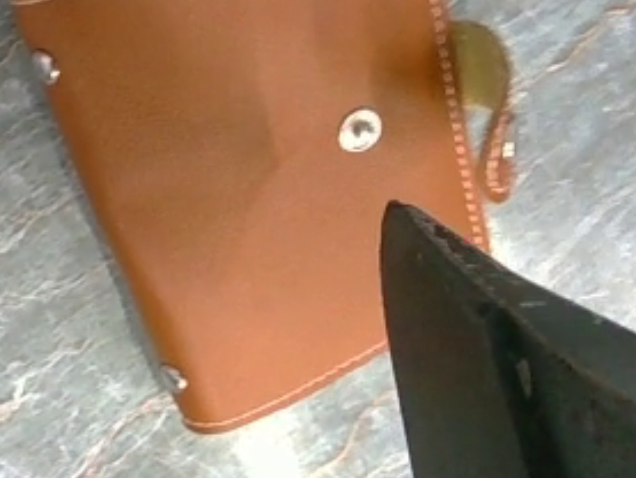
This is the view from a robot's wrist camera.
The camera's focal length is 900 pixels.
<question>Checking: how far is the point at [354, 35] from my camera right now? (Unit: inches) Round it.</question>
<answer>7 inches.</answer>
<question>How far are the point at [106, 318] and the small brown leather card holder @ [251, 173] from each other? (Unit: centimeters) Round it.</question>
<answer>Close to 5 centimeters.</answer>
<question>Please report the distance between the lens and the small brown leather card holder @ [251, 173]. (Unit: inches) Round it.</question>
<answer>Depth: 7 inches.</answer>
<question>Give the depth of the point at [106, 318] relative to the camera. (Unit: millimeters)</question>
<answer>191 millimeters.</answer>
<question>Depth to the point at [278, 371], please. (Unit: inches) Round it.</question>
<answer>Maybe 8 inches.</answer>
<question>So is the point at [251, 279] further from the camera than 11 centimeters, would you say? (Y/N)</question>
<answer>Y</answer>
